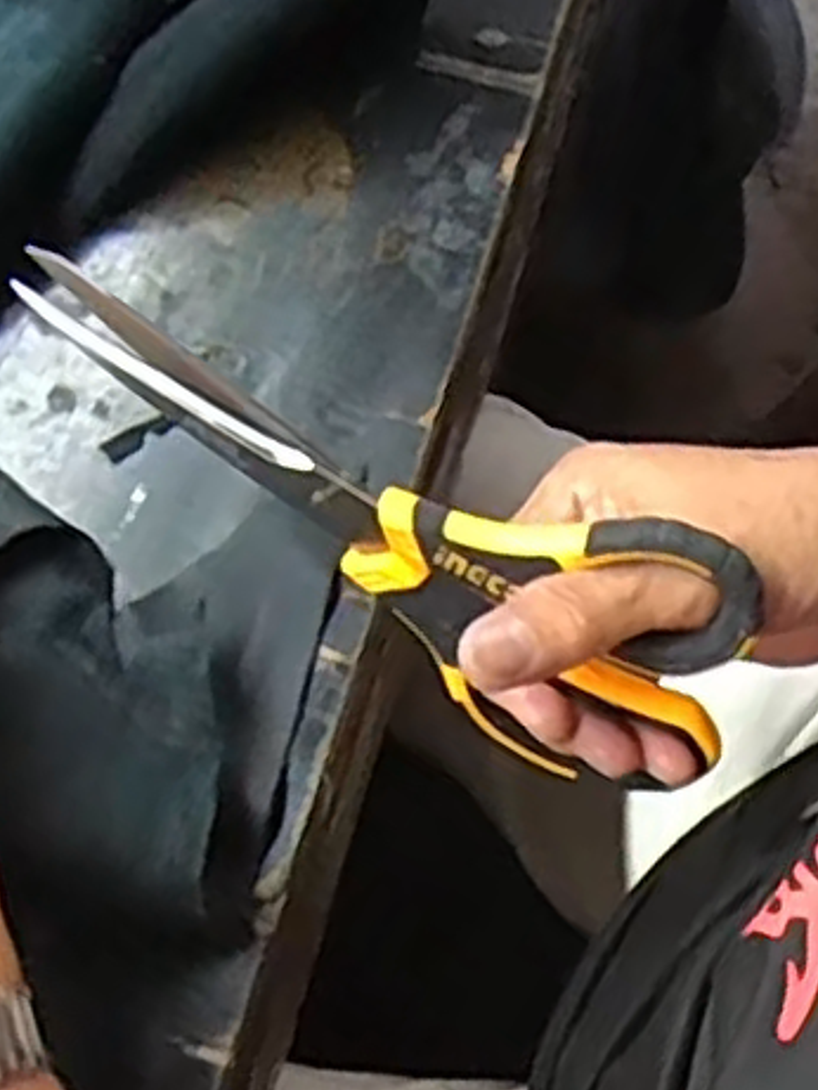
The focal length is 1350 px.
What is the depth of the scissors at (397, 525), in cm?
32.7
